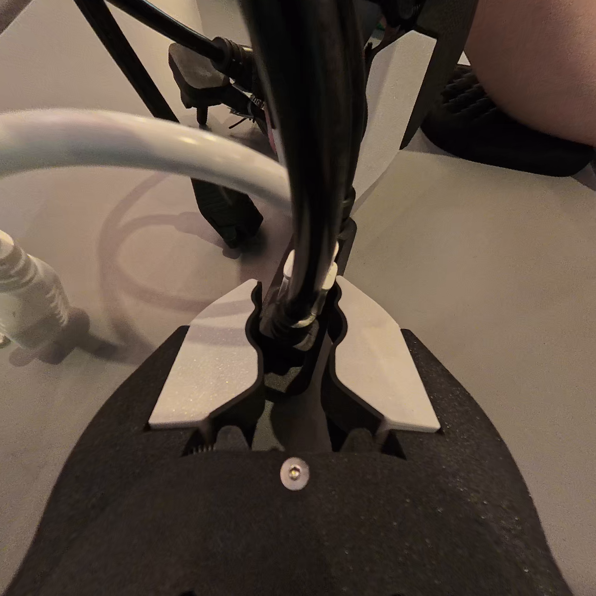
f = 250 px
(1) What's the camera's distance to the spot at (290, 310)? Reply in plain English.
Solution: About 8.2 cm from the camera.
(2) Estimate depth: the spot at (1, 560). Reply in plain English.
Solution: I'd estimate 10.4 cm.
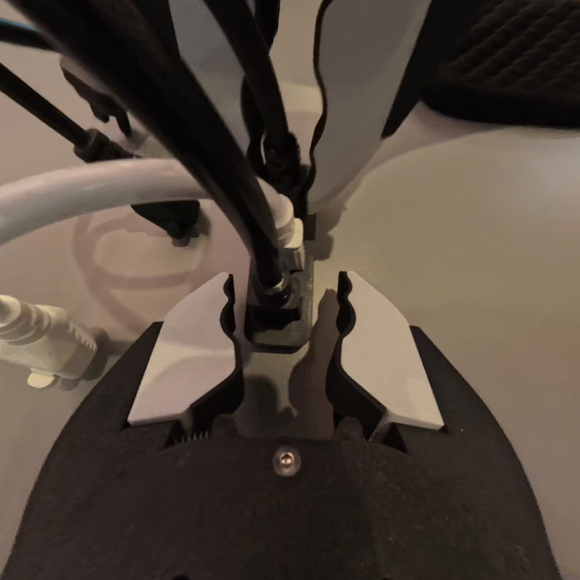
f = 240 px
(3) What's the camera's distance to the spot at (386, 337)? Reply in plain English.
Solution: About 8.5 cm from the camera.
(4) Estimate depth: the spot at (475, 383). Reply in plain English.
Solution: I'd estimate 15.2 cm.
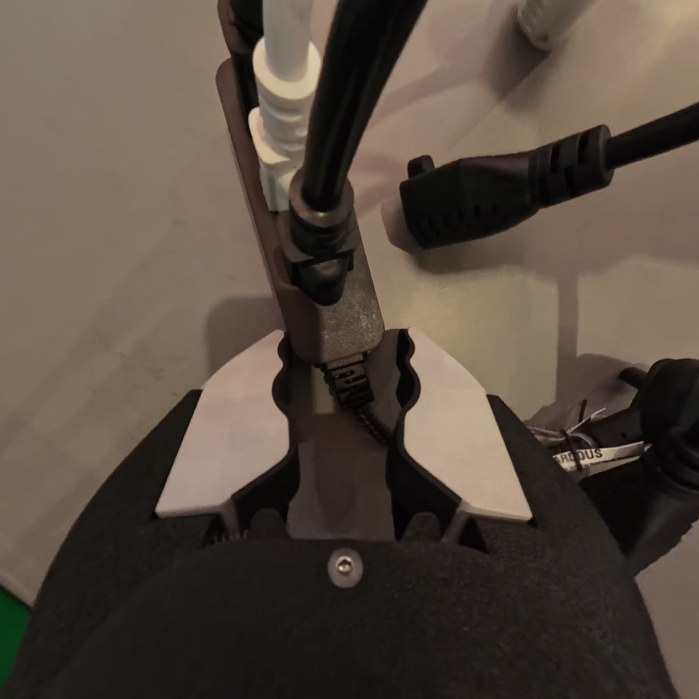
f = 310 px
(5) What's the camera's distance to the spot at (77, 15)? Reply in plain English.
Solution: About 13.7 cm from the camera.
(6) Estimate depth: the spot at (3, 155). Reply in plain English.
Solution: I'd estimate 14.1 cm.
